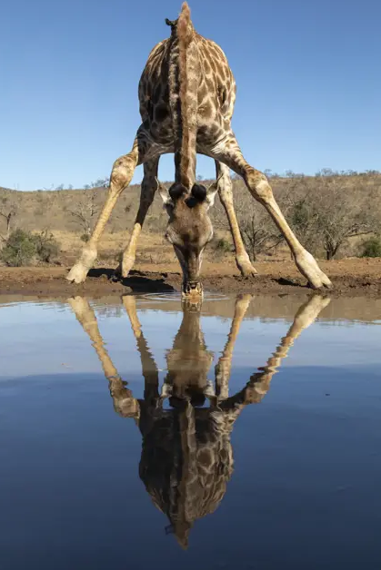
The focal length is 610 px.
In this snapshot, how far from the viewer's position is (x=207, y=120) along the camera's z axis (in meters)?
9.48

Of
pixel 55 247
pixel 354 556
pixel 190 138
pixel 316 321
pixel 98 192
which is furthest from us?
pixel 98 192

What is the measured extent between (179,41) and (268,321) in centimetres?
469

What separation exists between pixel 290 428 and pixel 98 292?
7022 millimetres

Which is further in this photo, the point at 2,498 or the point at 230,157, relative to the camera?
the point at 230,157

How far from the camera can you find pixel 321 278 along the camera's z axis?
975 centimetres

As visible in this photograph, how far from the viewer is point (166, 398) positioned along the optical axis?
3.54 metres

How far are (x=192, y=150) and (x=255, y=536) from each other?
683 centimetres

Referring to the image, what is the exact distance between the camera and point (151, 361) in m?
4.55

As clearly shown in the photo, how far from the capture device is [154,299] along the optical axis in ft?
28.5

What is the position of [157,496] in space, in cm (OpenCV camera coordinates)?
(-12, 78, 223)

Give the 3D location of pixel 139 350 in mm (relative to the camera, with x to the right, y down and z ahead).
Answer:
(-423, 548, 5041)

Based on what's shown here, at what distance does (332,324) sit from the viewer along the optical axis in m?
6.29

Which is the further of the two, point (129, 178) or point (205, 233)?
point (129, 178)

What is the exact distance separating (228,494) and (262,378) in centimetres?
173

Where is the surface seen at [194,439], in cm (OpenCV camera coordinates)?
(2, 71, 279)

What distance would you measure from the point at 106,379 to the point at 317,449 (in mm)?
1718

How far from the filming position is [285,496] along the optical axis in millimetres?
2205

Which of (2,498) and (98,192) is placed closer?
(2,498)

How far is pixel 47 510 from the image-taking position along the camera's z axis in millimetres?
2130

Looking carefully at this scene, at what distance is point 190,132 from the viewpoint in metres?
8.36

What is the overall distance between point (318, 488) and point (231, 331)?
3.63m

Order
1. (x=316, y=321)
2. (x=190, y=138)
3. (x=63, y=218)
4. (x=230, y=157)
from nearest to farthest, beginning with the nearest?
(x=316, y=321) < (x=190, y=138) < (x=230, y=157) < (x=63, y=218)
